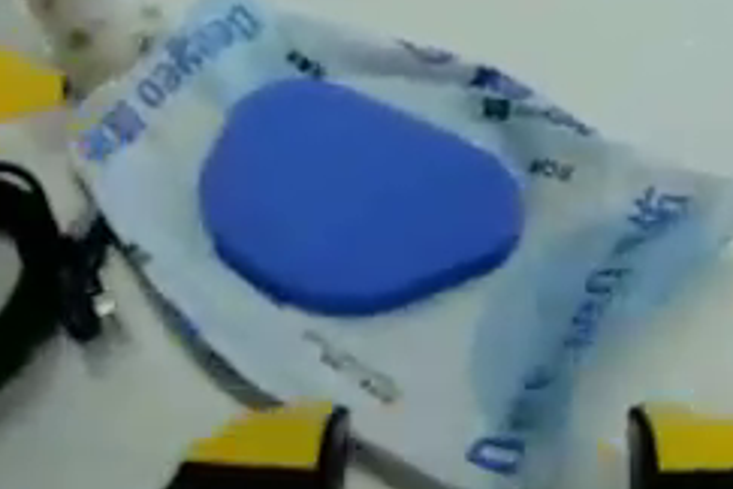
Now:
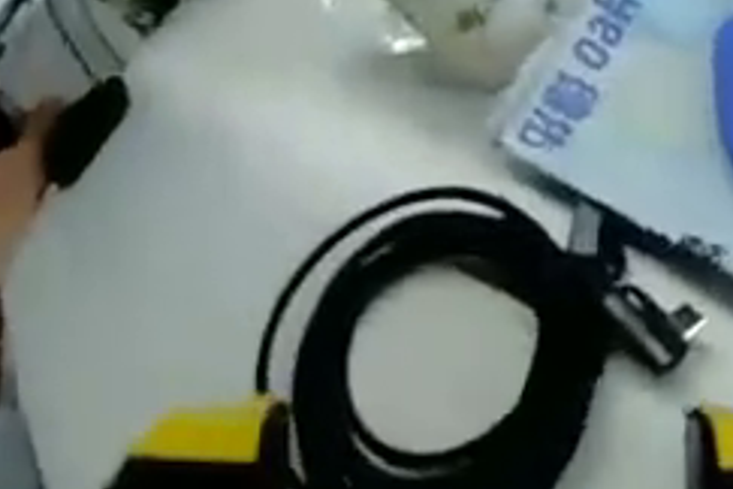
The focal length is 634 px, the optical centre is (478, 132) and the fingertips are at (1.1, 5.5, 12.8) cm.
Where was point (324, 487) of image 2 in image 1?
out of view
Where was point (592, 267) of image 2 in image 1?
[72, 249]
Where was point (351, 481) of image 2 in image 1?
out of view
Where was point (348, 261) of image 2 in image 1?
out of view
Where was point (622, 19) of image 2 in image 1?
[184, 71]
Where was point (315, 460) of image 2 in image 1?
out of view
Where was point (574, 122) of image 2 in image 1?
[118, 142]
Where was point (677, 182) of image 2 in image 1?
[154, 205]
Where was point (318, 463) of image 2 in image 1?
out of view
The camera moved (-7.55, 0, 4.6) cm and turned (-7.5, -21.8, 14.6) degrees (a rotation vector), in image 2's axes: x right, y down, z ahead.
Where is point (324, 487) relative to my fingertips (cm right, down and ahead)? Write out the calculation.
Match in image 1: out of view, so can't triangulate
Depth by eye ≈ 15.8 cm
Right of the camera ≈ -4.4 cm
Down from the camera ≈ 10.2 cm
From the fingertips = (right, down, depth) − fingertips = (-4.4, 10.2, 15.8) − (1.1, 5.5, 12.8) = (-5.5, 4.7, 3.0) cm
If I closed now, would that point be between the fingertips? no
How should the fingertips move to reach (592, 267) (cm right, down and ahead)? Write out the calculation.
Match in image 1: (72, 249)
Lens distortion: too large to triangulate
Depth by eye ≈ 15.7 cm
Right of the camera = (x − centre x) × depth ÷ focal length = (592 − 478) × 15.7 ÷ 634 = 2.8 cm
Down from the camera = (y − centre y) × depth ÷ focal length = (267 − 132) × 15.7 ÷ 634 = 3.3 cm
From the fingertips = (right, down, depth) − fingertips = (2.8, 3.3, 15.7) − (1.1, 5.5, 12.8) = (1.7, -2.2, 2.9) cm
If I closed now, would that point be between the fingertips? no
